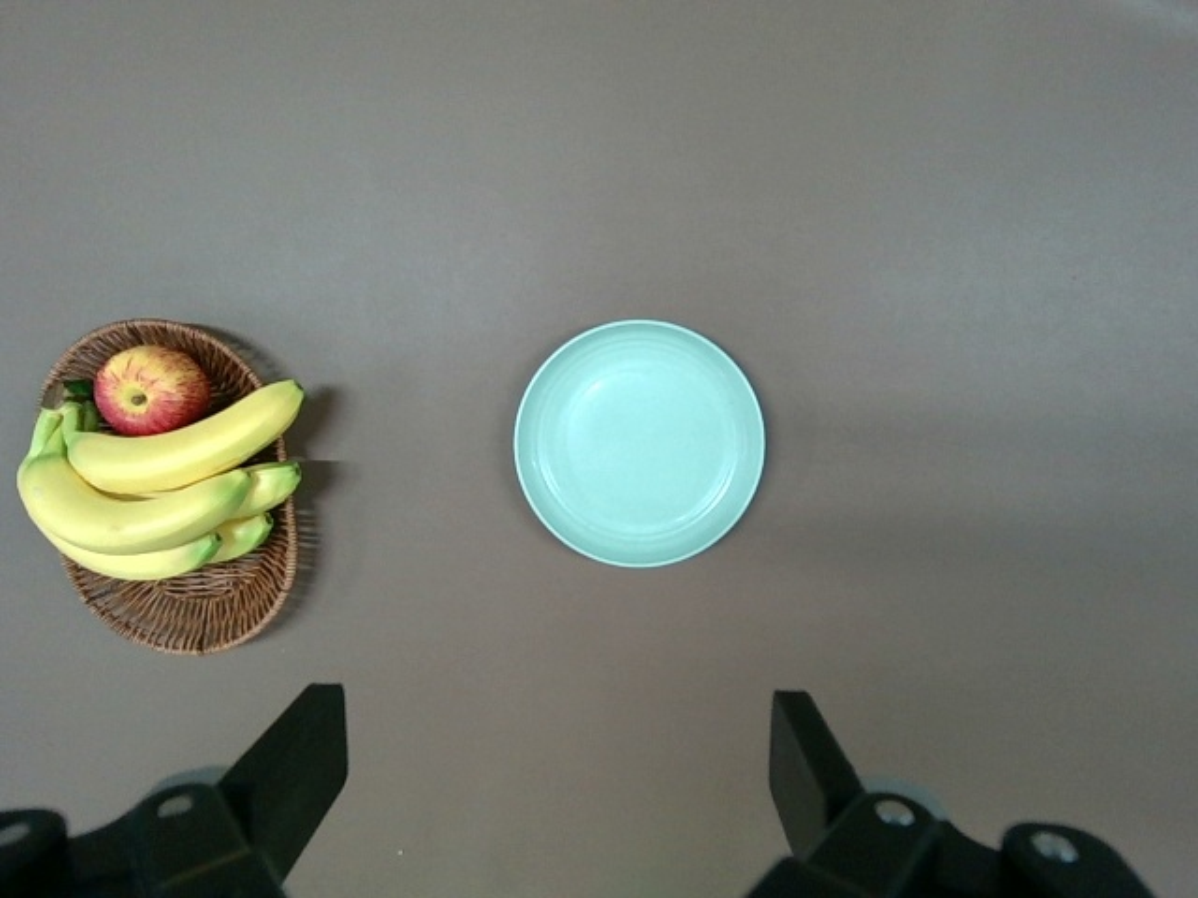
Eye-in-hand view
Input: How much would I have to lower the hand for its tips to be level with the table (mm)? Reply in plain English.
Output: I'd estimate 444 mm.
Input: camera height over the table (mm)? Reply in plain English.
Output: The camera is at 596 mm.
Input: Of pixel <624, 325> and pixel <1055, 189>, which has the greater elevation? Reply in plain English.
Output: Pixel <624, 325> is higher.
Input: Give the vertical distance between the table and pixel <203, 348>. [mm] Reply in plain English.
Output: It's 30 mm up.
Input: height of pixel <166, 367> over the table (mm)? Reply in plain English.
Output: It's 66 mm up.
